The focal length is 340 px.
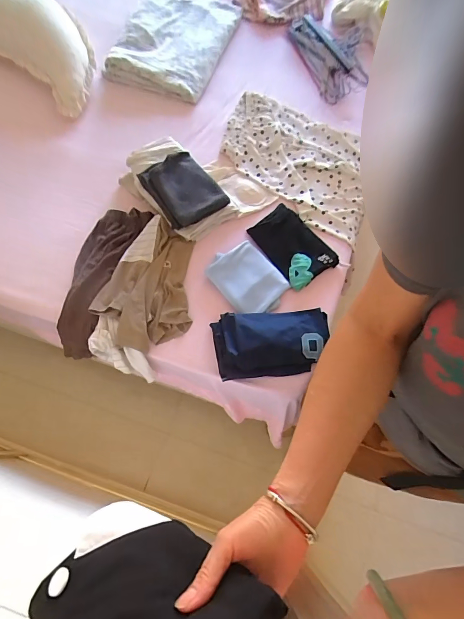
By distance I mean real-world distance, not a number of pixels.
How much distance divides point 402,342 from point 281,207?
30.65 inches

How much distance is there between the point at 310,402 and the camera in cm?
35.3

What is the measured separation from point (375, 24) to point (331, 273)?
3.555 feet

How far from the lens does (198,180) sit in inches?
40.05

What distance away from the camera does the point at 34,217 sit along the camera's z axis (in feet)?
3.167

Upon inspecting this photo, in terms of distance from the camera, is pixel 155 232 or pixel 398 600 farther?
pixel 155 232

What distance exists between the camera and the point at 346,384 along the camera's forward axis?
34.4 cm

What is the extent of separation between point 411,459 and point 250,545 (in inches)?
11.81

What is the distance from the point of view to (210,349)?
90.5 centimetres

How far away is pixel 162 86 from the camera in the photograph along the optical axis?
1.209 meters

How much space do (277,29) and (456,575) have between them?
1716 mm

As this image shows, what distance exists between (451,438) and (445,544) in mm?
1182

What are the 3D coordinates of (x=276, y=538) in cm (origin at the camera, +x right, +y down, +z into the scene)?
(4.0, 20.6, 29.3)

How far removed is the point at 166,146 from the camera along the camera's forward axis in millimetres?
1076

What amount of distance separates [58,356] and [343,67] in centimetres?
162.6

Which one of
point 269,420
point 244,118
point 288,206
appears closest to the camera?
point 269,420

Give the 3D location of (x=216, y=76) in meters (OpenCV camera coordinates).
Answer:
(-0.054, -0.800, 1.249)

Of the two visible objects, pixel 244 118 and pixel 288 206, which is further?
pixel 244 118

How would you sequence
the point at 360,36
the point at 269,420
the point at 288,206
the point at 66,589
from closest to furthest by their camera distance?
the point at 66,589 < the point at 269,420 < the point at 288,206 < the point at 360,36

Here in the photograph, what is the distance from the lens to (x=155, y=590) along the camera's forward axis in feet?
0.889

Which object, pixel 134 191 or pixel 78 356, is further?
pixel 134 191

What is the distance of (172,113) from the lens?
1.284 m

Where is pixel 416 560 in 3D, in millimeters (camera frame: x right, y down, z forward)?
(641, 876, 1132)
